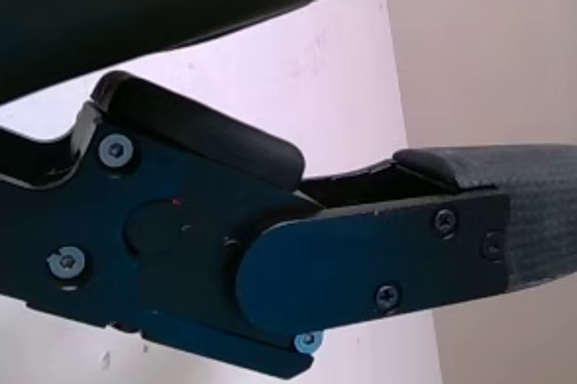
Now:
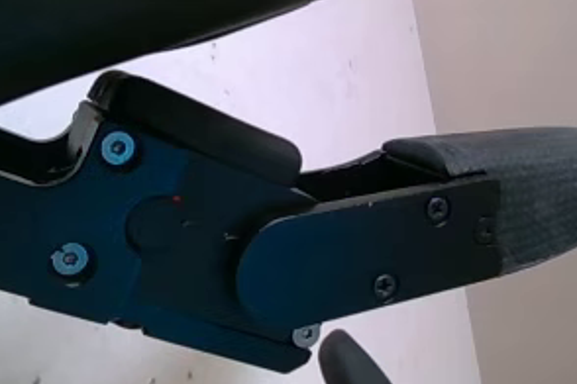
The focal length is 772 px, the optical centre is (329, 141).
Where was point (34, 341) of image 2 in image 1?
out of view
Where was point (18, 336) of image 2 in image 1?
out of view
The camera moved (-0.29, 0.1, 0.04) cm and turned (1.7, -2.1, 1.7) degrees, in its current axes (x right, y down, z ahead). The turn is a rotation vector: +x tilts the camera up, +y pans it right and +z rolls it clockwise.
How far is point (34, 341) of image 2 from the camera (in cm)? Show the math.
Match in image 1: out of view, so can't triangulate
Estimated depth ≈ 18.3 cm
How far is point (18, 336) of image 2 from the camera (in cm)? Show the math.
Match in image 1: out of view, so can't triangulate
Estimated depth ≈ 17.8 cm
